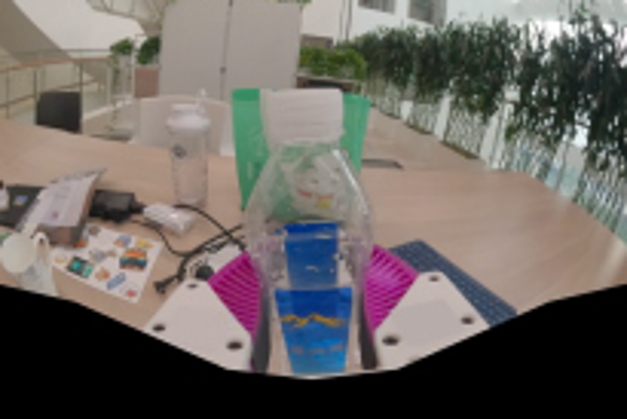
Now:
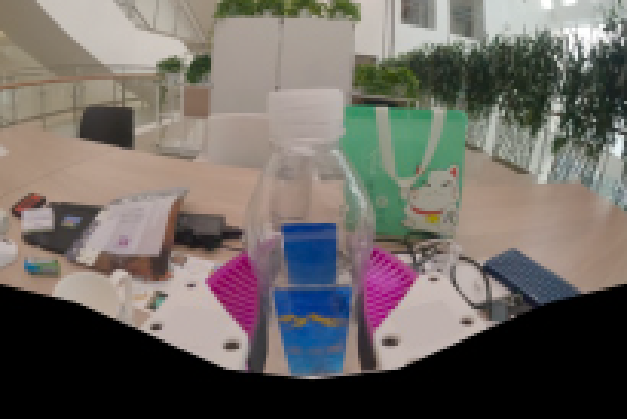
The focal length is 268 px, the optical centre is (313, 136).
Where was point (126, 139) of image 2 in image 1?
[75, 123]
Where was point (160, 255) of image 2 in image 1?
[78, 226]
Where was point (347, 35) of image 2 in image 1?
[295, 16]
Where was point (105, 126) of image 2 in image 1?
[58, 112]
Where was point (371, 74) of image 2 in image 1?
[317, 56]
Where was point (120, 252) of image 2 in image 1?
[51, 224]
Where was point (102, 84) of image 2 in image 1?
[62, 68]
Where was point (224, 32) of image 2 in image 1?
[174, 13]
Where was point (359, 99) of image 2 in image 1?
[304, 80]
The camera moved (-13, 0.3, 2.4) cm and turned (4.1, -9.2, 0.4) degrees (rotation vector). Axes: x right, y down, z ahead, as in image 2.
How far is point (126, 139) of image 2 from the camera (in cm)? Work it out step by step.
In image 1: (75, 123)
Lens distortion: too large to triangulate
Estimated depth: about 125.8 cm
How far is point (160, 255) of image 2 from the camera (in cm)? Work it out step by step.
In image 1: (78, 226)
Lens distortion: too large to triangulate
Estimated depth: about 32.9 cm
